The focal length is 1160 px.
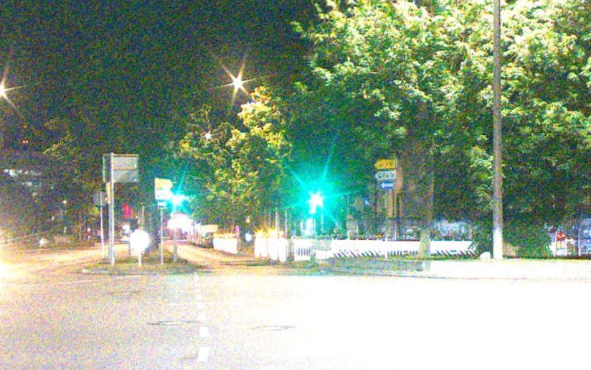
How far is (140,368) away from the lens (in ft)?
42.6

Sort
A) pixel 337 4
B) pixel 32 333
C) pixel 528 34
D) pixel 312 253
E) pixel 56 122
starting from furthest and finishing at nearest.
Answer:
pixel 56 122
pixel 312 253
pixel 337 4
pixel 528 34
pixel 32 333

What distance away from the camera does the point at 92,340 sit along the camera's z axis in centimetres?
1644

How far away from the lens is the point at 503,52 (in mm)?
46320

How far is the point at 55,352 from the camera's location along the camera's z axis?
1490 cm

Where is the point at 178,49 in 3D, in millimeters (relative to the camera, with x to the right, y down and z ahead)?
(-5925, -6559, 60278)

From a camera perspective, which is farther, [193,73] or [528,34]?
[193,73]

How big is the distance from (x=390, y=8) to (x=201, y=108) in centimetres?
2260

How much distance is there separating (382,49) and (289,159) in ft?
56.7

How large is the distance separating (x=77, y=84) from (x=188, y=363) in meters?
46.9

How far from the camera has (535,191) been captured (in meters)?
43.3

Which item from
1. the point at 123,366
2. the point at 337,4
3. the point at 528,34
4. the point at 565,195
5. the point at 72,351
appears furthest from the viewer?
the point at 565,195

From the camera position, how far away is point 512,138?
139 feet

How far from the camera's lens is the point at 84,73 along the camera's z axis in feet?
199

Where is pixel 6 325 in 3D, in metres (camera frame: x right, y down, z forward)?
(-4.60, 2.15, 19.10)

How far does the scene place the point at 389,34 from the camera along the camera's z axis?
130 feet

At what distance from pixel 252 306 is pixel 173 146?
1954 inches

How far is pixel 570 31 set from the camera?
143 feet

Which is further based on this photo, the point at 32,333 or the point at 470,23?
the point at 470,23

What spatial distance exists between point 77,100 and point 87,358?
47443 millimetres

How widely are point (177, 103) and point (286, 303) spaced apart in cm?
3883

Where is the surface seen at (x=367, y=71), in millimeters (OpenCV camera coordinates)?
(2439, -3638, 39180)

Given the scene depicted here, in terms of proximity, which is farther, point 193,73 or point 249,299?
point 193,73
